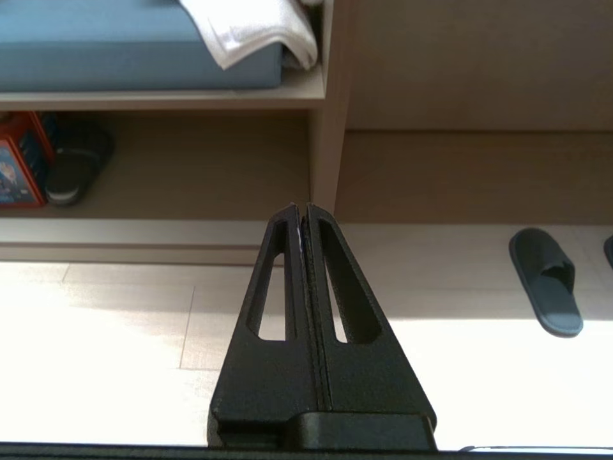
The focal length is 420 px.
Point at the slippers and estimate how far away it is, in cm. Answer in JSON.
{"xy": [547, 281], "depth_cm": 89.0}
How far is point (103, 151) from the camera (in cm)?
107.7
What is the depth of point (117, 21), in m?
0.631
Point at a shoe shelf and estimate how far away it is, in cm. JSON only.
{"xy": [142, 233], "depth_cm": 94.6}
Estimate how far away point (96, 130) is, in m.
1.098
